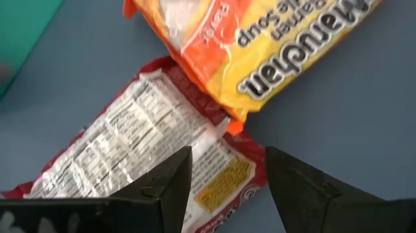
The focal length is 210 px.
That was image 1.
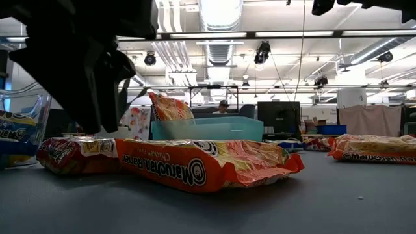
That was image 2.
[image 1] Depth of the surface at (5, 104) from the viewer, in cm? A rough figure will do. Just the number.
16
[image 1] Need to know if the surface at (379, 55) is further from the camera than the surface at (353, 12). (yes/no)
yes
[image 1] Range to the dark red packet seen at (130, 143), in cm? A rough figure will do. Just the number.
12
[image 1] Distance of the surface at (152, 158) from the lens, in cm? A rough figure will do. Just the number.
12
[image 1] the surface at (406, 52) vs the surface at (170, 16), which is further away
surface at (406, 52)
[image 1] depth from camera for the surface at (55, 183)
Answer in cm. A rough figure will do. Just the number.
13
